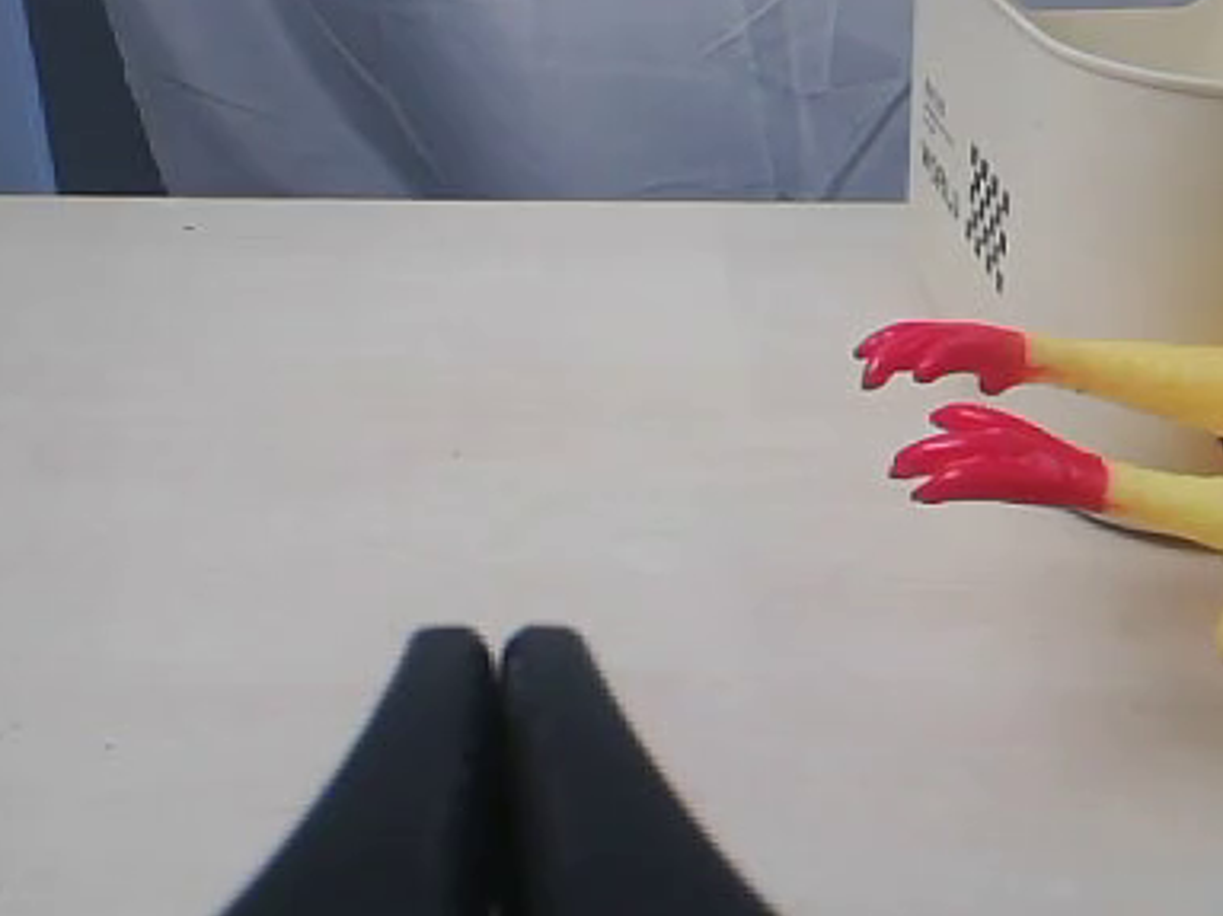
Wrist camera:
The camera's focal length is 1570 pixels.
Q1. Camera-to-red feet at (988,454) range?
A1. About 35.3 cm.

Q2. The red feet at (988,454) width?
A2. About 2.0 cm.

